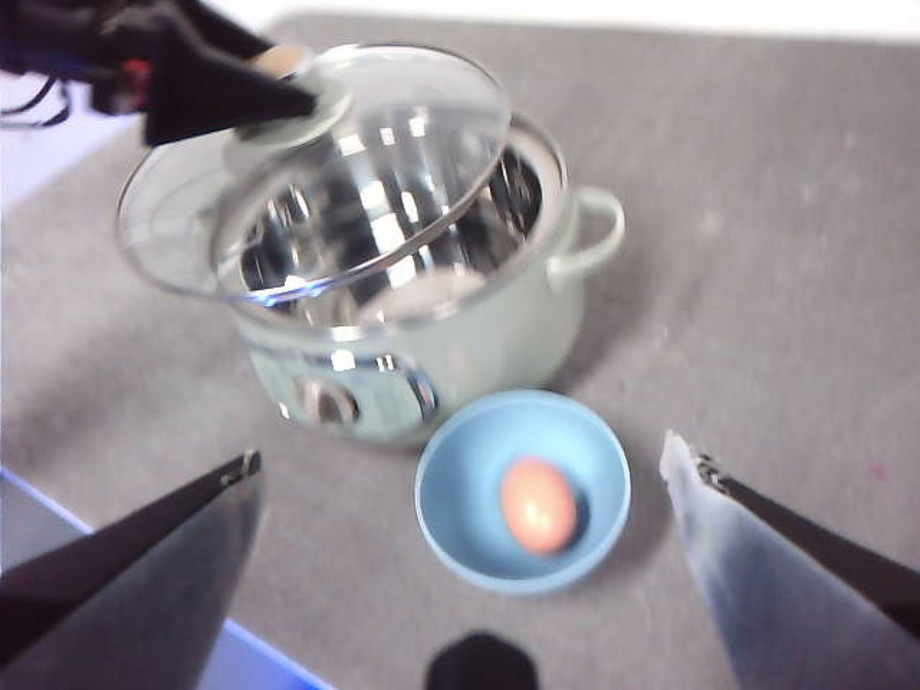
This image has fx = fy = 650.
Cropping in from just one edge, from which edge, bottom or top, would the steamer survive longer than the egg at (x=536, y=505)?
Bottom.

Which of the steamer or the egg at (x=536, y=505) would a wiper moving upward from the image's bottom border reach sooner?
The egg.

